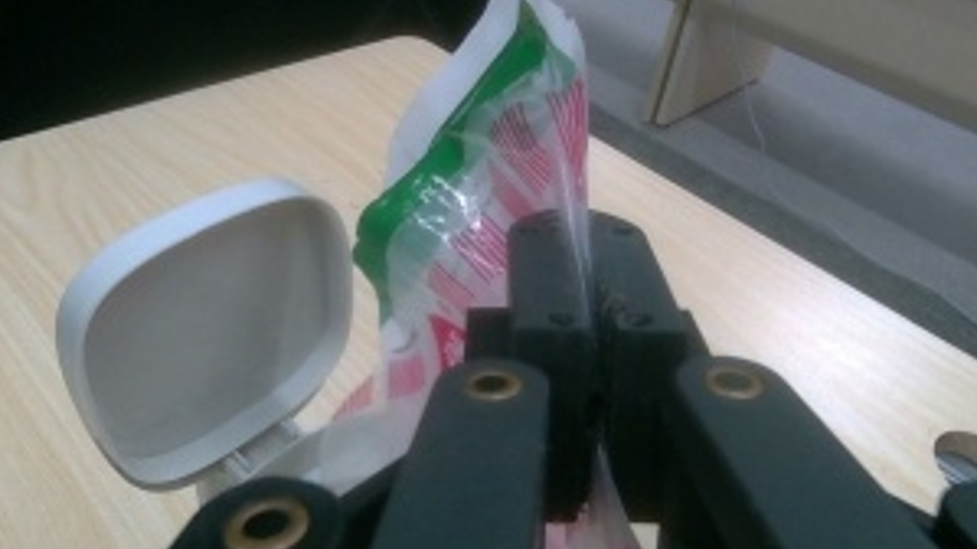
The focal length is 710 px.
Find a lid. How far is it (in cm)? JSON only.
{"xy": [200, 321], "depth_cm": 17.6}
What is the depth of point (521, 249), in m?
0.10
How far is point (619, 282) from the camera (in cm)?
9.0
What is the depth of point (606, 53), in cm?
227.9
